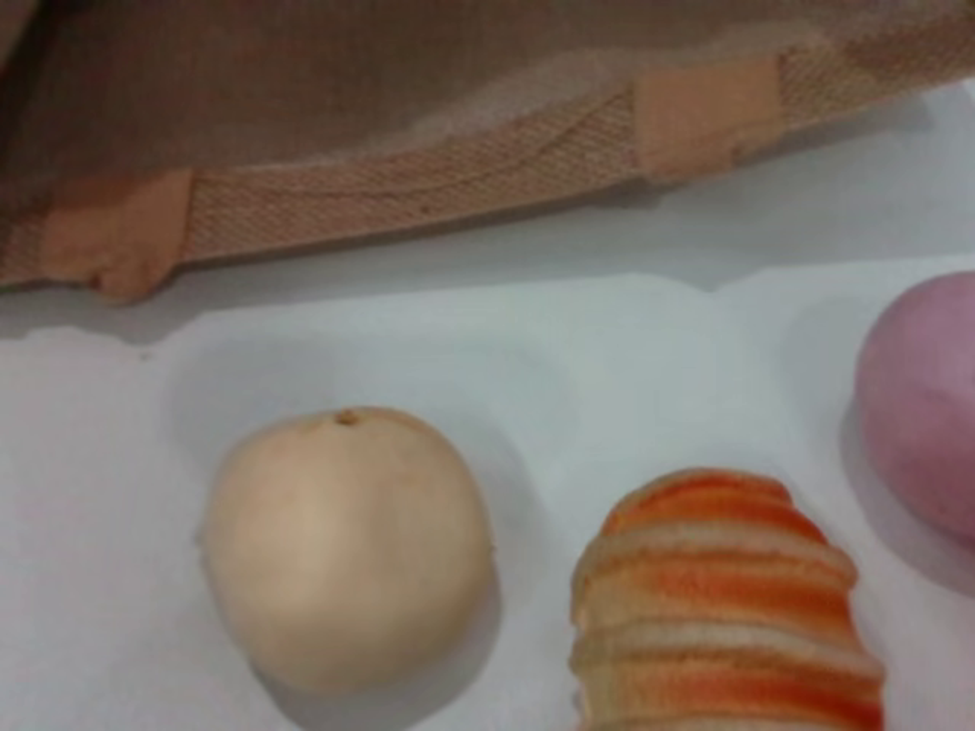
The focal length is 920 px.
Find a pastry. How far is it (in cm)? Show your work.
Pixel: (346, 547)
Edge pixels: (213, 592), (483, 502)
Size in the image = √((483 − 213)² + (592 − 502)²) = 285 px
Physical size ≈ 6.1 cm
Distance from the camera = focal length × physical size / size in the image = 920 × 6.1 / 285 = 19.7 cm
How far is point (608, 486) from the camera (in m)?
0.244
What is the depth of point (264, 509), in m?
0.193
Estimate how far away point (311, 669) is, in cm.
19.0
